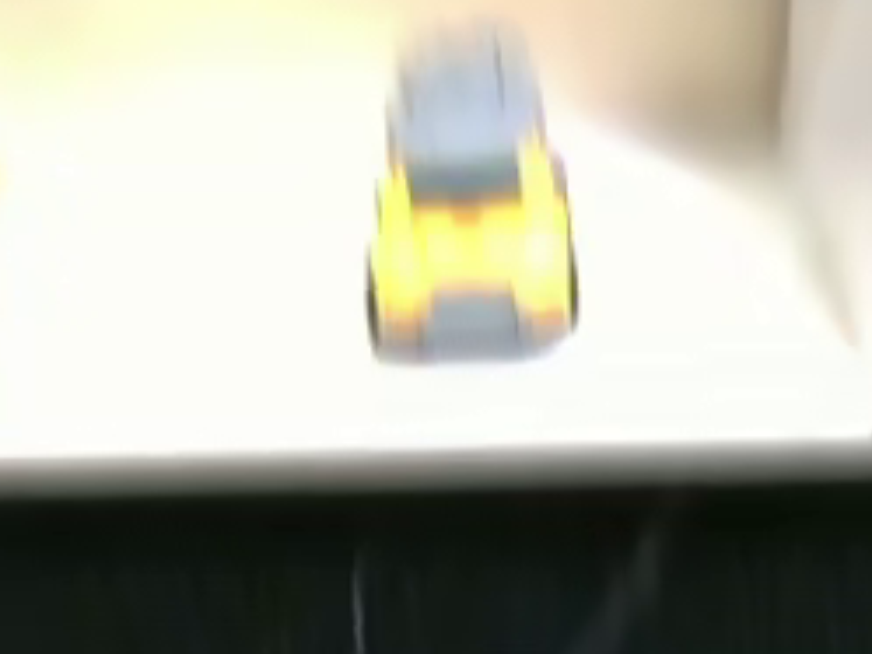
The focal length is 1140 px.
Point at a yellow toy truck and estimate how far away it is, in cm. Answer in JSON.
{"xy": [471, 264], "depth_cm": 33.2}
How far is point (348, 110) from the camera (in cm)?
46.4
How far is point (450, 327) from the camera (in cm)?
33.6
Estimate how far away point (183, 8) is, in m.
0.443
